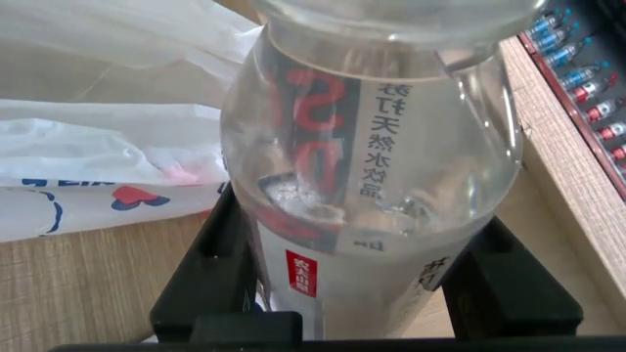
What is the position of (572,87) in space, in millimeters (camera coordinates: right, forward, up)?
(692, 846, 233)

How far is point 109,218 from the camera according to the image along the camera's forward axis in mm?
176

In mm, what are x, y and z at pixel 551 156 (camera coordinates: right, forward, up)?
(141, 188, 10)

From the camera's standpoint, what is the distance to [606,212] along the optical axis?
17.7 cm

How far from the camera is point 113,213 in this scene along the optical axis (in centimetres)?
17.7

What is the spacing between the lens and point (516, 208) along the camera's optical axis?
0.754ft

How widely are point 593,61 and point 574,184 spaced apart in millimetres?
926

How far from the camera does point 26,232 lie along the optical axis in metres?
0.154

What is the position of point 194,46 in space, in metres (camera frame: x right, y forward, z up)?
(-0.093, 0.247, 0.100)

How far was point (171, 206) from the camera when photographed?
0.653ft

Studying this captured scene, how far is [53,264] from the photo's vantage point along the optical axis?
0.527 feet

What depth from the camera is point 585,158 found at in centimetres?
18.2

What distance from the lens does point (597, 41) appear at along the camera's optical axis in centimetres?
83.3
